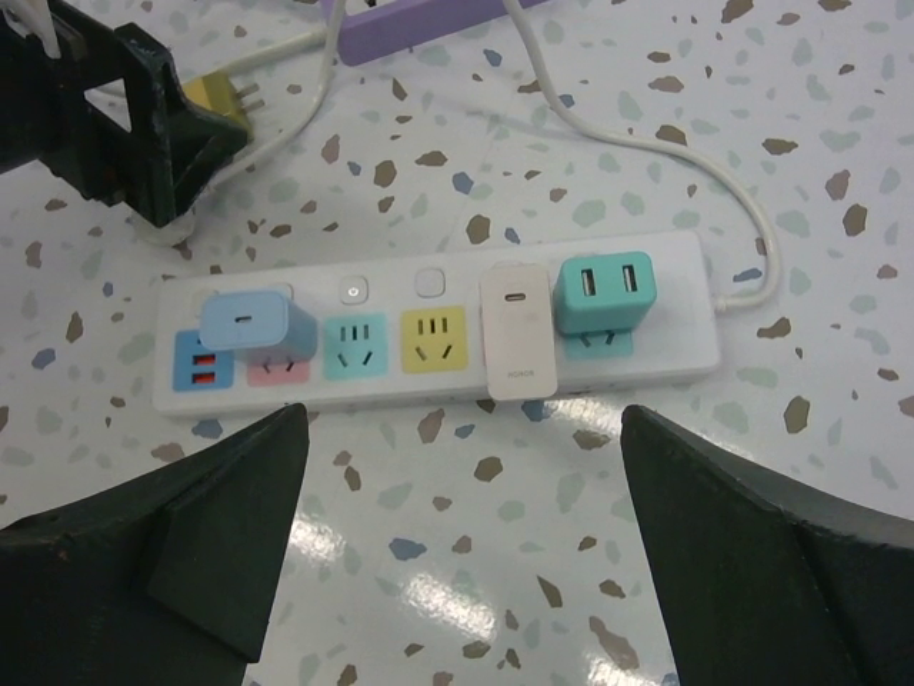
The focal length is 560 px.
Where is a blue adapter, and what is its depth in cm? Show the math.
Position in the image: (257, 326)
Opposite edges: (200, 327), (317, 327)
Size in pixels = 317 - 200 = 117 px
Physical size: about 5.6 cm
Distance = focal length * physical size / size in pixels = 560 * 5.6 / 117 = 26.8 cm
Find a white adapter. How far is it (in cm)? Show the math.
Position in the image: (517, 332)
Opposite edges: (513, 265), (522, 399)
Size in pixels = sqrt((522 - 513)^2 + (399 - 265)^2) = 134 px
Physical size: about 5.5 cm
Distance = focal length * physical size / size in pixels = 560 * 5.5 / 134 = 23.0 cm
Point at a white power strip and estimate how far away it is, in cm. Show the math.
Position in the image: (429, 336)
Opposite edges: (424, 256), (438, 401)
Size in pixels = sqrt((438 - 424)^2 + (401 - 256)^2) = 146 px
Physical size: about 7.8 cm
Distance = focal length * physical size / size in pixels = 560 * 7.8 / 146 = 29.9 cm
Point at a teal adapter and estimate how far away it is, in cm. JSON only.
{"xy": [607, 293], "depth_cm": 24.3}
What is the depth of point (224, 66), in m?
0.373
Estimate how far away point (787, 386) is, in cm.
29.9
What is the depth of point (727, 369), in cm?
30.4
